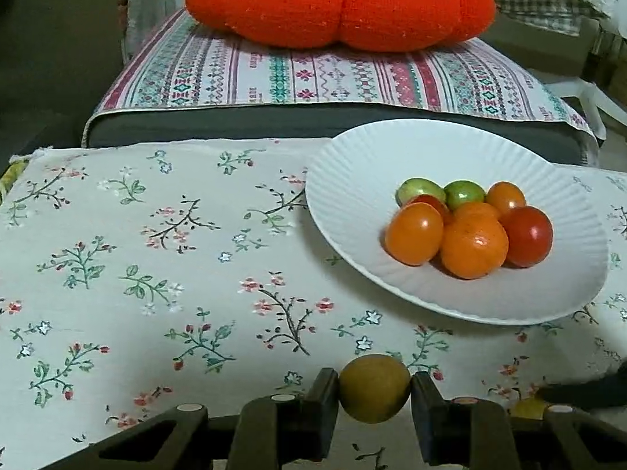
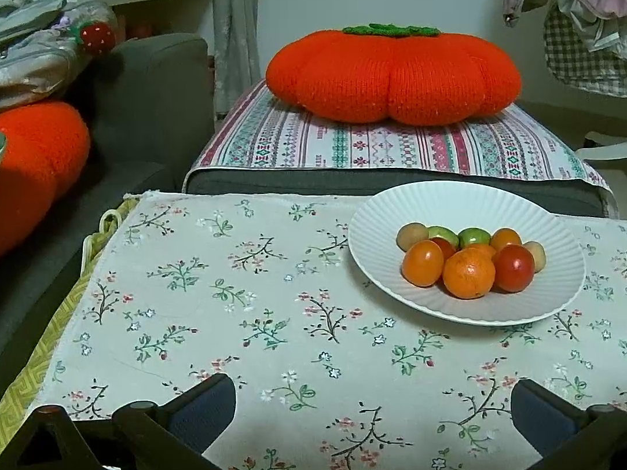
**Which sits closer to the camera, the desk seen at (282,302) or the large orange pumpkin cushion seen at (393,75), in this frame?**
the desk

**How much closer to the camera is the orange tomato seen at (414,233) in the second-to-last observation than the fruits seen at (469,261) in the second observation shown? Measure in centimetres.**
9.4 centimetres

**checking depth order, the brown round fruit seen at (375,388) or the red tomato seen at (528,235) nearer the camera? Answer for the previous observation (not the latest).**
the brown round fruit

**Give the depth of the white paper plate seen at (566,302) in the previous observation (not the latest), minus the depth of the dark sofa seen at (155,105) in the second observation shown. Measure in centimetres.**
-27.4 centimetres

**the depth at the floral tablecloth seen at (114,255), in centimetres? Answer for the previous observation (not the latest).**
25.4 centimetres

